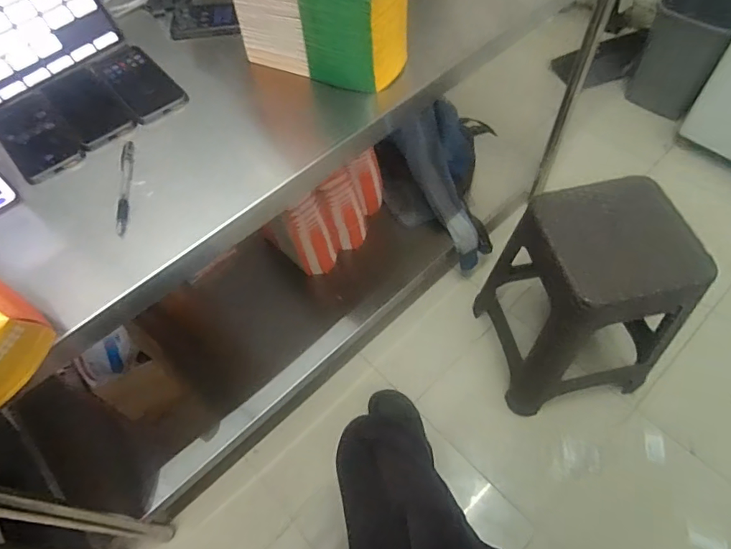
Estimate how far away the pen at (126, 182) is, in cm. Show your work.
Opposite edges: (129, 140), (120, 237)
Physical size across the line of sight ≈ 12.4 cm
Size in the image = √((129 − 120)² + (237 − 140)²) = 97 px
Focal length ≈ 480 px
Distance = focal length × physical size / size in the image = 480 × 12.4 / 97 = 61.4 cm
